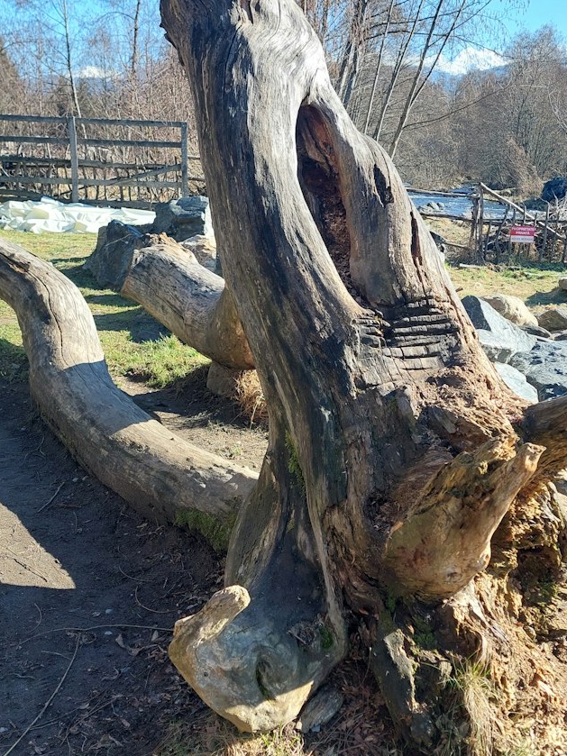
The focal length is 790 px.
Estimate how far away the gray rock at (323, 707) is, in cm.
254.5
